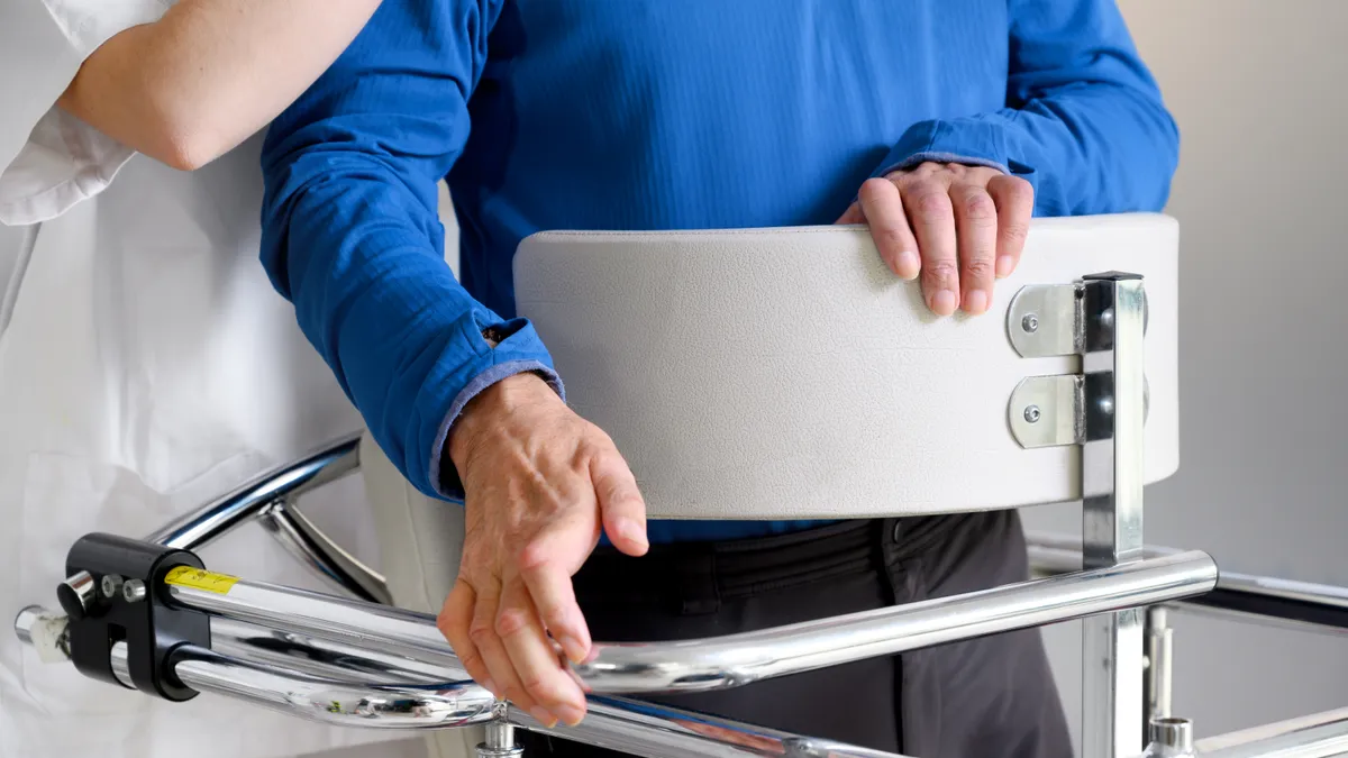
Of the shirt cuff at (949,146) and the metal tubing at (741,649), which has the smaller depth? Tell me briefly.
The metal tubing, I think.
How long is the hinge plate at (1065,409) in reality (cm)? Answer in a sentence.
It measures roughly 7.4 centimeters.
